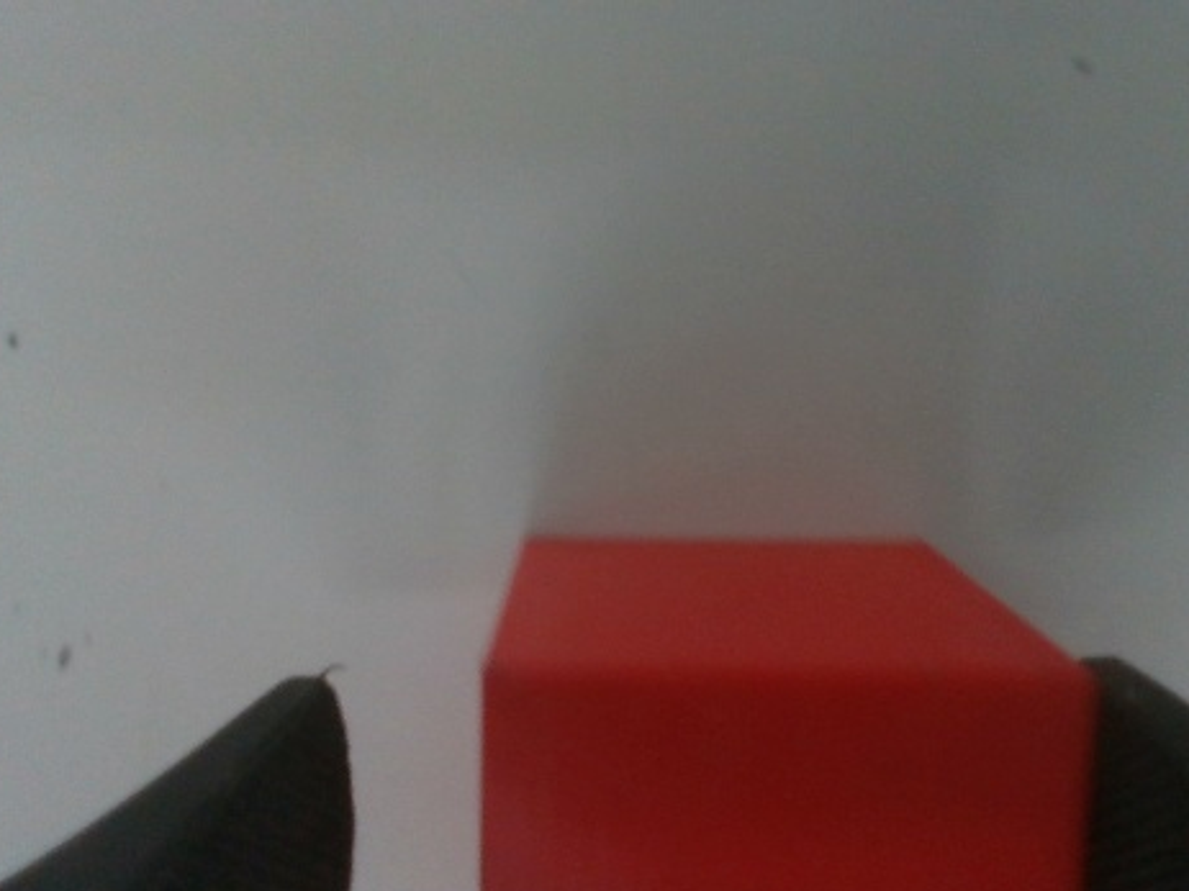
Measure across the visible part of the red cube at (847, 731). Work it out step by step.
Physical span ≈ 5.7 cm
Endpoints: (484, 731), (1092, 731)
Span in the image = 1092 - 484 = 608 px
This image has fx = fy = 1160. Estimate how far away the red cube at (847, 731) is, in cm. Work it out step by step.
Depth = focal length · physical span / span in the image = 1160 · 5.7 / 608 = 10.9 cm
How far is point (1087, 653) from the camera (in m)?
0.16
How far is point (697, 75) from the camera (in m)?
0.14
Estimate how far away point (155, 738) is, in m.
0.15
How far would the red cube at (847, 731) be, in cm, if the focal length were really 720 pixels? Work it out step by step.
Depth = focal length · physical span / span in the image = 720 · 5.7 / 608 = 6.8 cm
